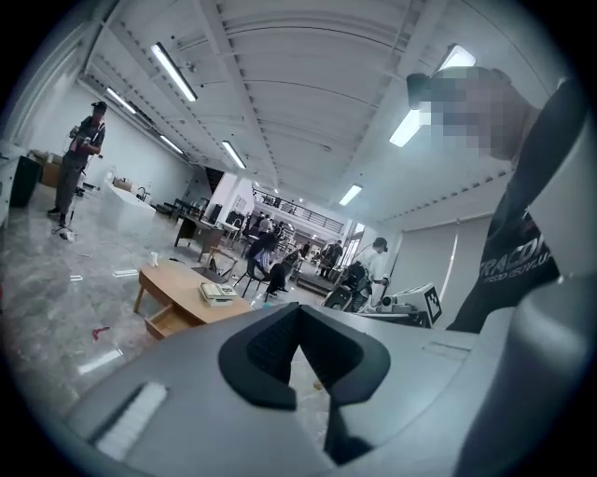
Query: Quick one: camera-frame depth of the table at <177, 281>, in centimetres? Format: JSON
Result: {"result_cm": 88.3}
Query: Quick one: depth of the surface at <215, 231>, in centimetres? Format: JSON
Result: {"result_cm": 263.0}
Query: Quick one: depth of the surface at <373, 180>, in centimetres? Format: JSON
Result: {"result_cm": 256.8}
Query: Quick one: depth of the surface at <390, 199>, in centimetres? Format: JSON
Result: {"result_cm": 293.7}
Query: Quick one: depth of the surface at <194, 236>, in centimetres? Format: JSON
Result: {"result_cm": 277.1}
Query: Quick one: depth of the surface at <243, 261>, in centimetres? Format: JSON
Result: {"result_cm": 400.4}
